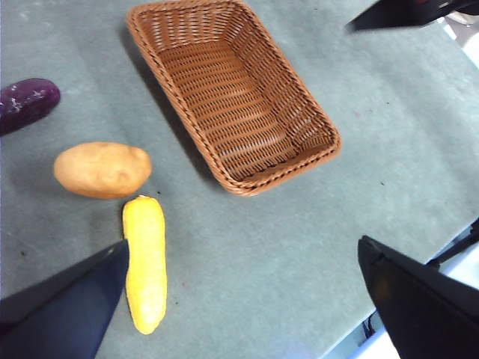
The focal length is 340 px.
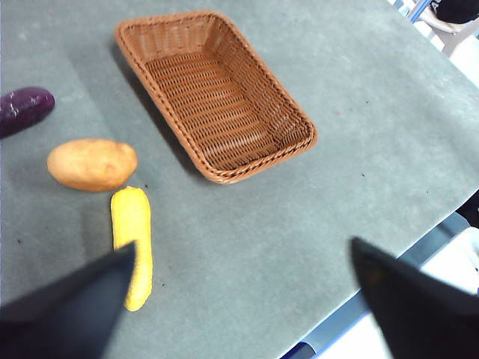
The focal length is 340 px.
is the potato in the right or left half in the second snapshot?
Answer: Left.
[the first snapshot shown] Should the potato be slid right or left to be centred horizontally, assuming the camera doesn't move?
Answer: Right.
